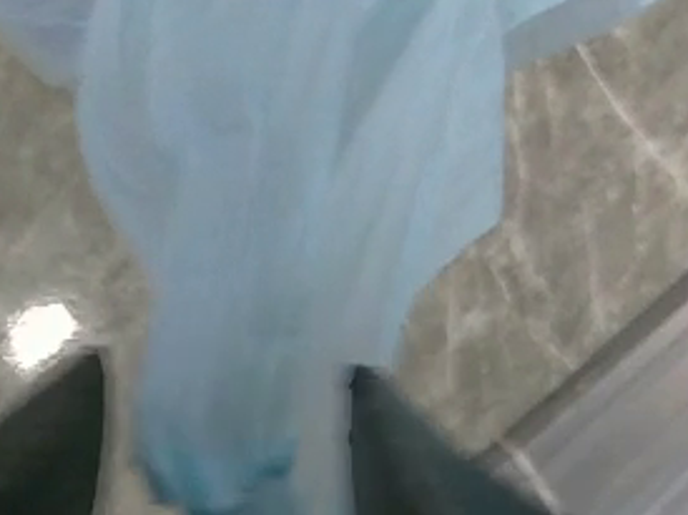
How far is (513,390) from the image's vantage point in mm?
405

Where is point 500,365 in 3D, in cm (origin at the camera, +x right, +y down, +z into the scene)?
(6.2, 4.3, 40.0)

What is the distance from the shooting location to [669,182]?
0.419 meters

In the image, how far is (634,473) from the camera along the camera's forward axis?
0.435m

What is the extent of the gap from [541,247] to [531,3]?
16.2cm

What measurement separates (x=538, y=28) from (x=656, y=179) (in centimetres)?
16.8

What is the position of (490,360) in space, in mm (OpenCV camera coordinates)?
(58, 41, 398)

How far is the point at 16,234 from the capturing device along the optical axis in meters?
0.314

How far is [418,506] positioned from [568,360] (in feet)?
1.094

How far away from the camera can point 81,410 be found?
119 millimetres

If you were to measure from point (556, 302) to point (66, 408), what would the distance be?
1.023ft

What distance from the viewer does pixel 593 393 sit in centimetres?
42.0

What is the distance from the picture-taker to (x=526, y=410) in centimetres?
40.9

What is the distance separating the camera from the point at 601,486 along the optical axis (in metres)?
0.429

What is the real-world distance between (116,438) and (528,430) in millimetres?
171

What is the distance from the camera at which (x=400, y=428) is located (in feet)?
0.377

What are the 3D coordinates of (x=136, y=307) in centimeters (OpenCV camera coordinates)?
(-7.2, 1.7, 33.5)
